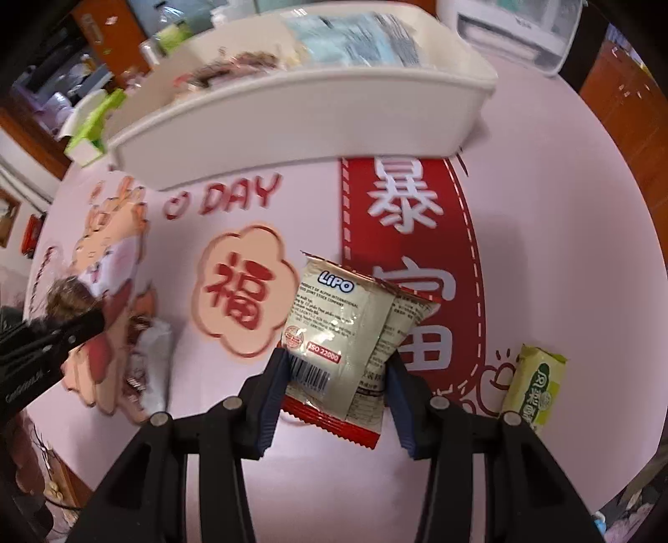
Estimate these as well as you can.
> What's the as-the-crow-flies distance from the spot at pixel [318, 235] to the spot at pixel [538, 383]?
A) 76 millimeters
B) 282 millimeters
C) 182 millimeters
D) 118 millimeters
C)
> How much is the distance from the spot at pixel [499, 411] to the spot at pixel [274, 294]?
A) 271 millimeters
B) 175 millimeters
B)
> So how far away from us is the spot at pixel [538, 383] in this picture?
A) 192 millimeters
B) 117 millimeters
B)
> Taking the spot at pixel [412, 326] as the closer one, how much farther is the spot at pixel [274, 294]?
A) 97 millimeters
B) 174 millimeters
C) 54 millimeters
C)
